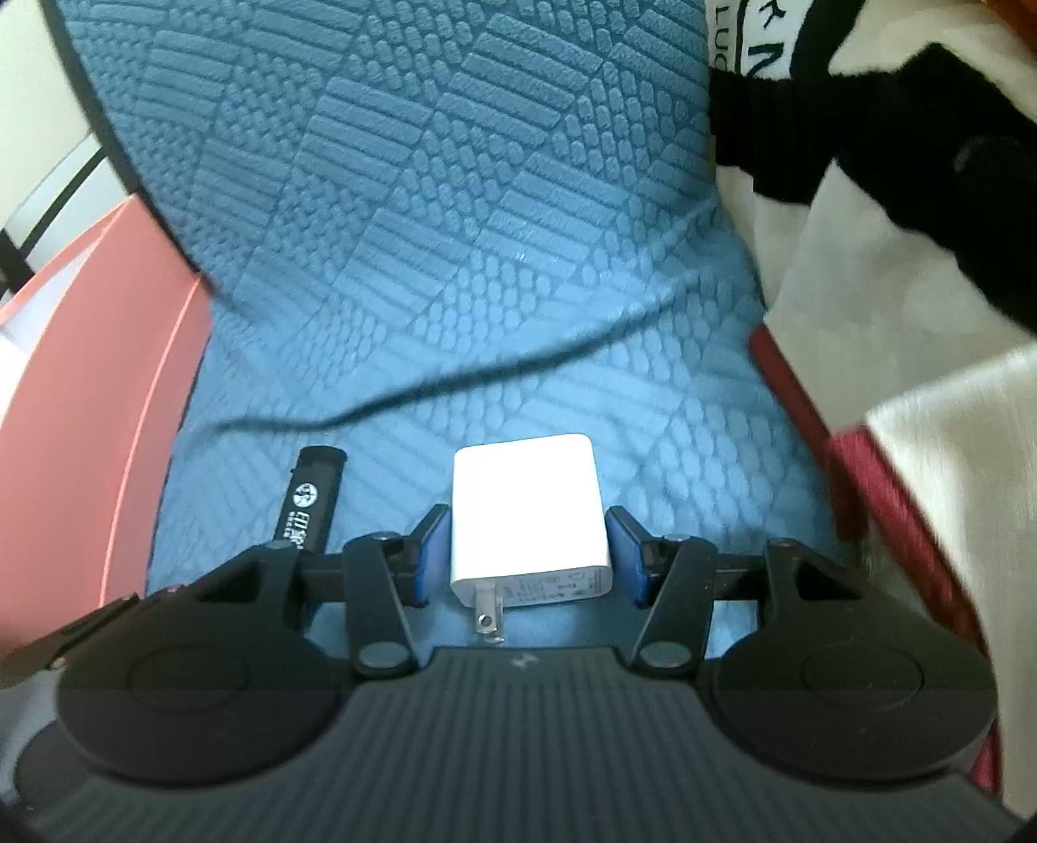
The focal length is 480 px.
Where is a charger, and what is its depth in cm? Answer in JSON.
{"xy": [531, 539], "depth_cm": 12.1}
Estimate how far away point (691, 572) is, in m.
0.079
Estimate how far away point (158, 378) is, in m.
0.197
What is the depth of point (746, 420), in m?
0.170
